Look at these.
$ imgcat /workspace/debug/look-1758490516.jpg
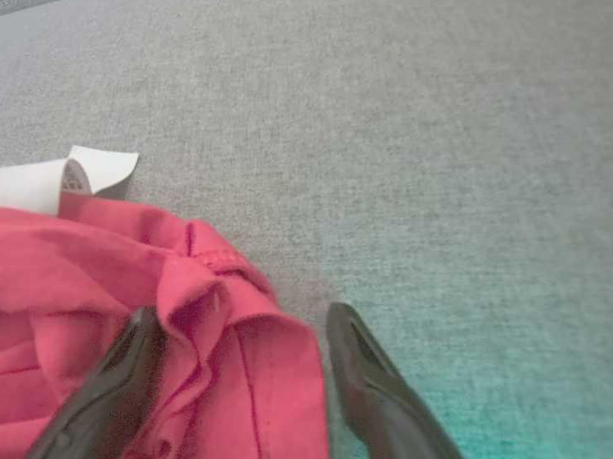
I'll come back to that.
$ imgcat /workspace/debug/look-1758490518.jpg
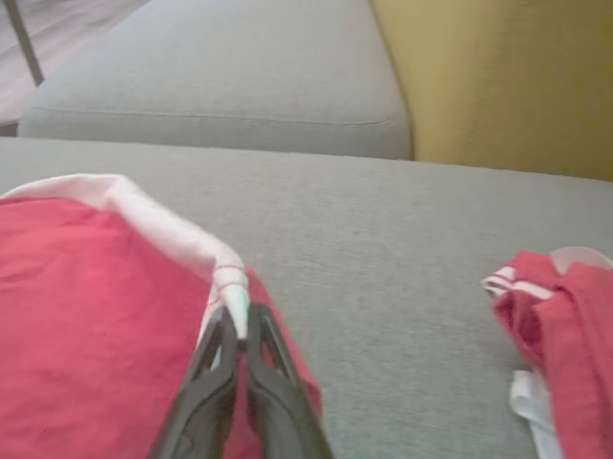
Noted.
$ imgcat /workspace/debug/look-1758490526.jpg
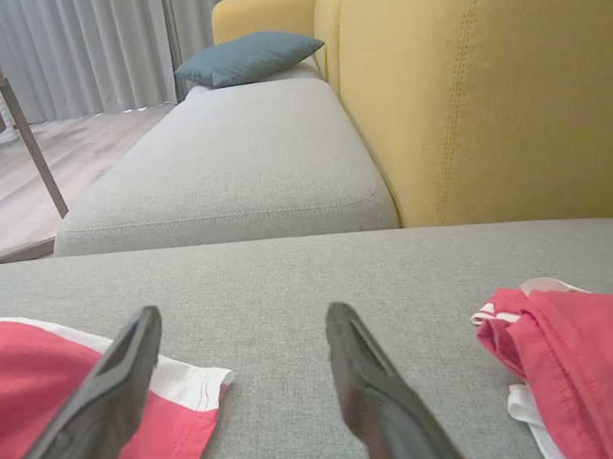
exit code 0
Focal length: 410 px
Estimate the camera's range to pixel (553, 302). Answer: 24.2 centimetres
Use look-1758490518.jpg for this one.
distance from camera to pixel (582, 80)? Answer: 44.9 centimetres
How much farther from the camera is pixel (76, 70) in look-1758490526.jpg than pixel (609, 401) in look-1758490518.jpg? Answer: 335.3 centimetres
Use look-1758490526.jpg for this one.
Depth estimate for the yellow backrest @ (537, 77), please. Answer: 49.1 centimetres
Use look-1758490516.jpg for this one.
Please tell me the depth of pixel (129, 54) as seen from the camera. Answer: 19.3 centimetres
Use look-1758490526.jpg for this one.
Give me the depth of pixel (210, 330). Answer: 29.8 centimetres
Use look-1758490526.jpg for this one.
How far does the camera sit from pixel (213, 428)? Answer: 21.6 centimetres
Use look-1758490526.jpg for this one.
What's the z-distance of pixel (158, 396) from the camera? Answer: 23.4 centimetres
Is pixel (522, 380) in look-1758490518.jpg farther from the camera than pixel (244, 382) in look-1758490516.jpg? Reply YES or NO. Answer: YES
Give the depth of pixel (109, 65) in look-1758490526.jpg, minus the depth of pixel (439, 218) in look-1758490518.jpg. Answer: 321.0 centimetres
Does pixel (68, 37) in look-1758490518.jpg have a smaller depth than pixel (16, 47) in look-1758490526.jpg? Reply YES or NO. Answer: YES
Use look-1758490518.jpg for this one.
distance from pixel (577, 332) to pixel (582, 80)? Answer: 36.0 centimetres
